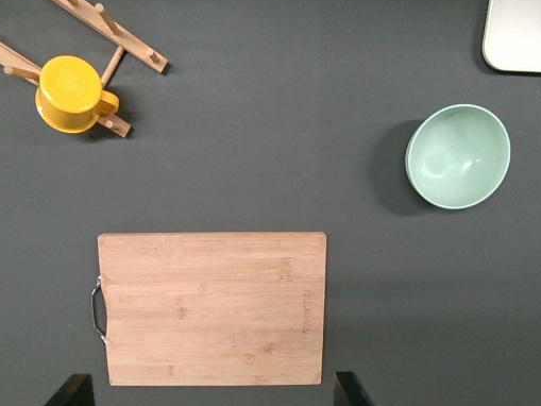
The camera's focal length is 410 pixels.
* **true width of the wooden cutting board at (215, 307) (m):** 0.32
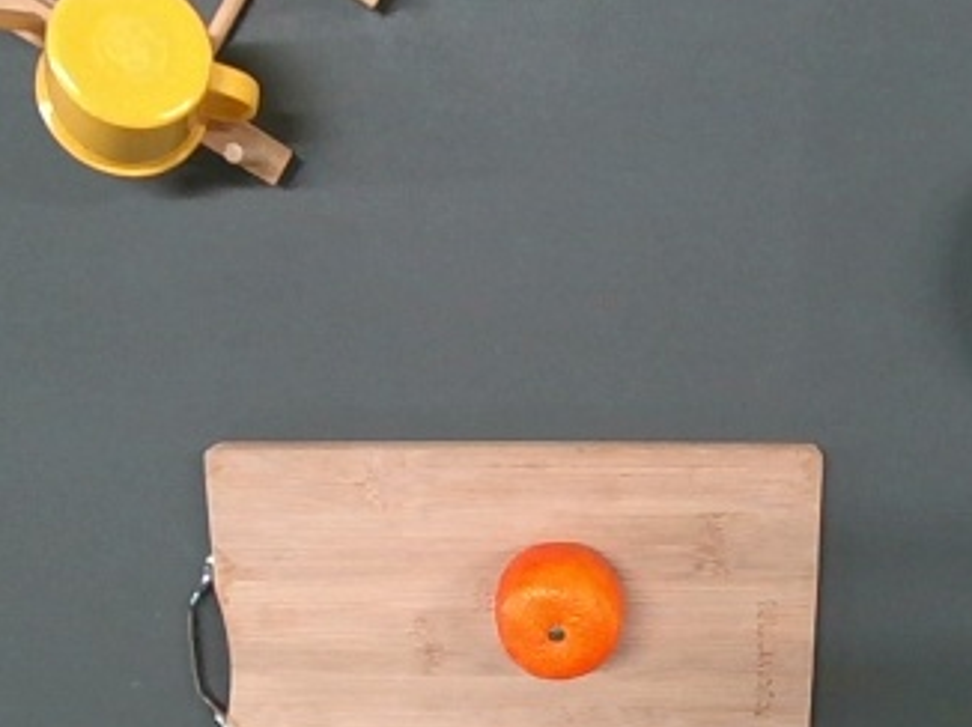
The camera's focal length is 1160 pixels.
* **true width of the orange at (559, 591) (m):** 0.06
